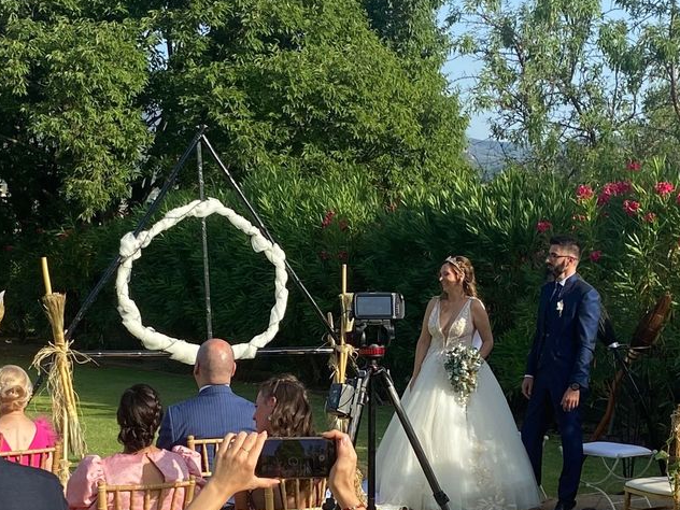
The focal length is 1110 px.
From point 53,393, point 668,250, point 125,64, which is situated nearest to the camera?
point 53,393

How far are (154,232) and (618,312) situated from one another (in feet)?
15.2

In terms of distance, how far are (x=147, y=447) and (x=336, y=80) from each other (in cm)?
1617

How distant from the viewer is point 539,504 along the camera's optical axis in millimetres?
7920

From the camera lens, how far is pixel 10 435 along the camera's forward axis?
5.47 metres

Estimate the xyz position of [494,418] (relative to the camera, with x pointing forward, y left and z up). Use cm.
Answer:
(811, -113, -120)

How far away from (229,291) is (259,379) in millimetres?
1680

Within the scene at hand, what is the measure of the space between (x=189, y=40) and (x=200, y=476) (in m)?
16.8

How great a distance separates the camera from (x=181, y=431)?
545cm

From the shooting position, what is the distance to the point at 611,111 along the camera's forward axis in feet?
78.1

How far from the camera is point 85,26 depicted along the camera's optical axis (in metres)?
19.7

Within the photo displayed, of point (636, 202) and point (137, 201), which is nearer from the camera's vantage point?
point (636, 202)

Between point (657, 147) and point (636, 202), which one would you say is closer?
point (636, 202)

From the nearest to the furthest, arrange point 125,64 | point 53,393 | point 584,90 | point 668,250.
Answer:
point 53,393 → point 668,250 → point 125,64 → point 584,90

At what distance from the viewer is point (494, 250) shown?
479 inches

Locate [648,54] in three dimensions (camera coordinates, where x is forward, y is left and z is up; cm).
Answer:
(2239, -621, 404)

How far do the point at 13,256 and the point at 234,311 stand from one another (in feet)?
28.2

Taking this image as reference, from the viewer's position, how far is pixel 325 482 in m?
4.34

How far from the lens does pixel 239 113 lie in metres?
19.9

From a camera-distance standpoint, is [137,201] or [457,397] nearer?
[457,397]

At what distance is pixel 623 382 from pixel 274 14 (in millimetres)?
12321

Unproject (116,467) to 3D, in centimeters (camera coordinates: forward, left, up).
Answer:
(444, 90, -86)

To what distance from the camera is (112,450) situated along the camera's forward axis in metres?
10.4
